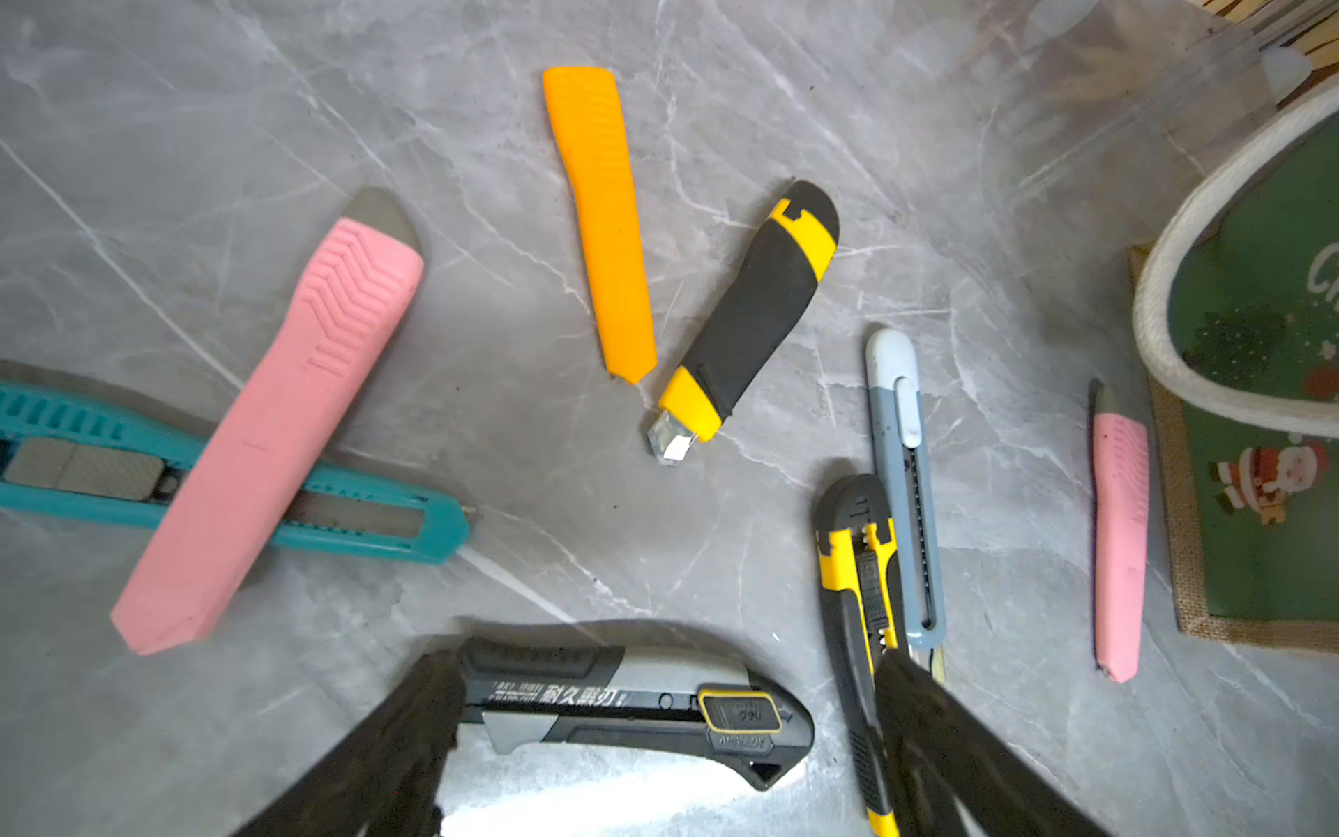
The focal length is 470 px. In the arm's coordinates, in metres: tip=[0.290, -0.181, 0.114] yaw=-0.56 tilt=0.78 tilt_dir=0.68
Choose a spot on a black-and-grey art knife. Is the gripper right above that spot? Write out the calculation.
Black-and-grey art knife: pixel (616, 699)
Spot straight below the gripper: (588, 611)
Offset right in the picture ≈ 0.009 m
Offset up in the picture ≈ -0.028 m
Picture right, in the arm's axes = (cos(yaw), sin(yaw)) = (cos(-0.56), sin(-0.56)) = (0.847, -0.531)
Picture up, in the arm's axes = (-sin(yaw), cos(yaw)) = (0.531, 0.847)
Move = offset right × picture right + offset up × picture up = 0.009 × (0.847, -0.531) + (-0.028) × (0.531, 0.847) = (-0.007, -0.028) m
Goal = tip + move = (0.290, -0.181) + (-0.007, -0.028) = (0.283, -0.209) m
Length of the move = √((-0.007)² + (-0.028)²) = 0.029 m
Lined up (within 0.02 m)? 0.029 ≥ 0.02, so no
